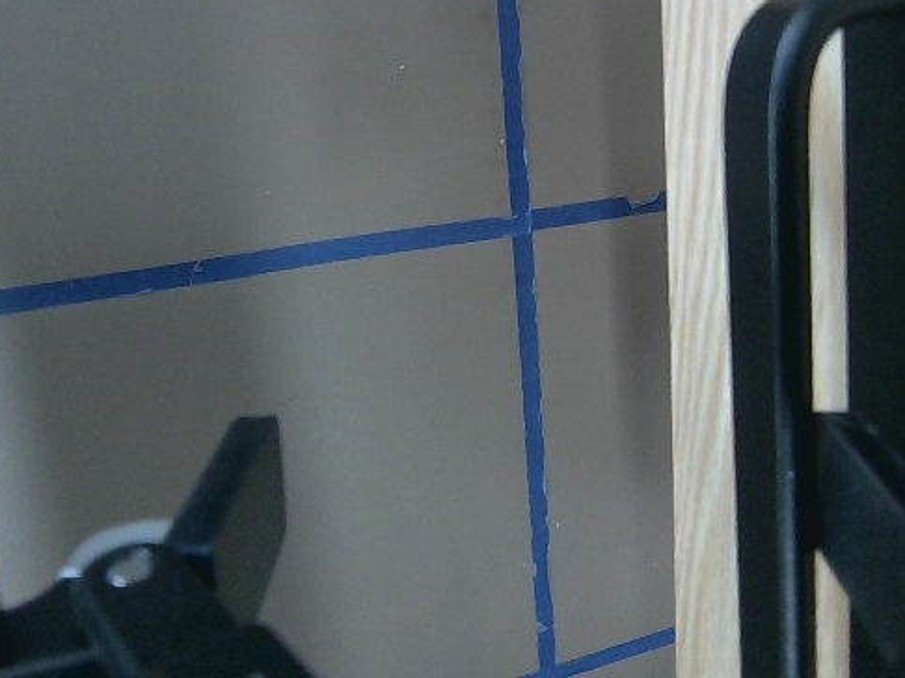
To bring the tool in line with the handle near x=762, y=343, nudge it right.
